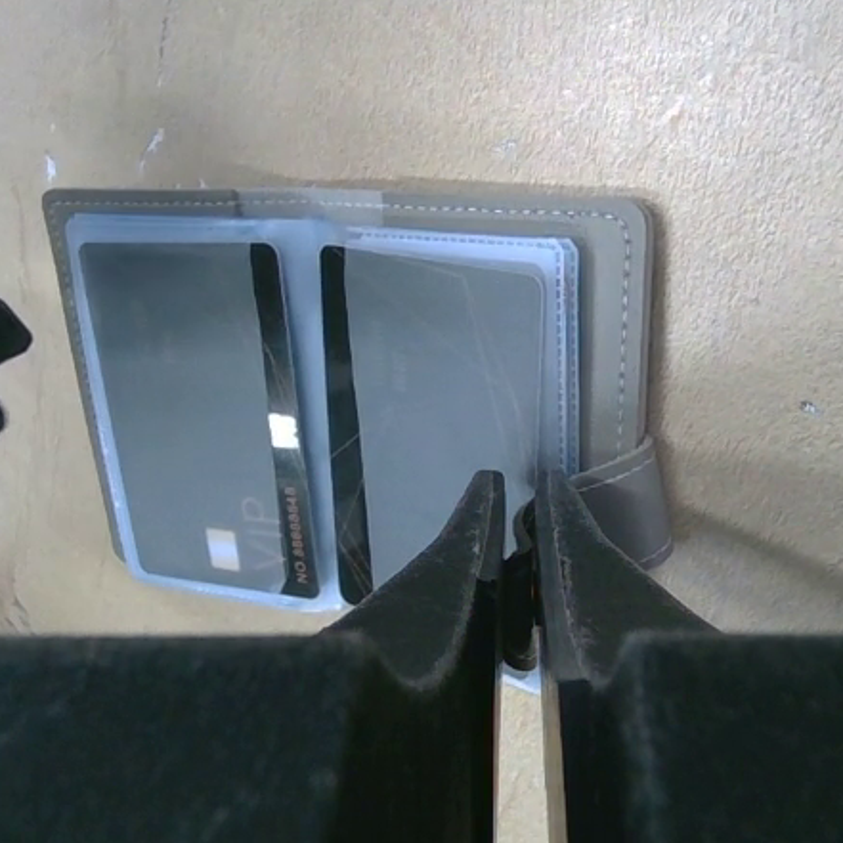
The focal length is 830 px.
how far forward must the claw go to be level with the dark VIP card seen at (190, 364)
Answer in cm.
about 4.4 centimetres
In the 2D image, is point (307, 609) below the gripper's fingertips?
yes
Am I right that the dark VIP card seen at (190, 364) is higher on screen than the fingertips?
yes
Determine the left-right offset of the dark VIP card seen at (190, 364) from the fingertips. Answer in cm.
left by 7.6 centimetres
